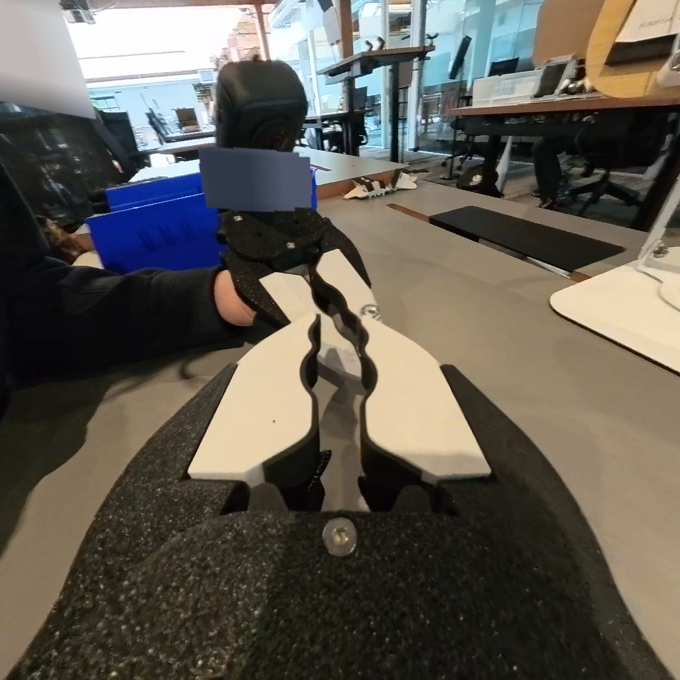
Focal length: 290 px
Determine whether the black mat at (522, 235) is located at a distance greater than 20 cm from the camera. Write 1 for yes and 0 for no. 1
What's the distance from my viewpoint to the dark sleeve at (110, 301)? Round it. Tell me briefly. In camera coordinates, the dark sleeve at (110, 301) has a depth of 25 cm.
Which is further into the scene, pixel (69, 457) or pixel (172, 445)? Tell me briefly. Comparing pixel (172, 445) and pixel (69, 457), the more distant object is pixel (69, 457).
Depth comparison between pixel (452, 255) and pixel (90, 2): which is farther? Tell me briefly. In this photo, of pixel (452, 255) and pixel (90, 2), the more distant one is pixel (90, 2).
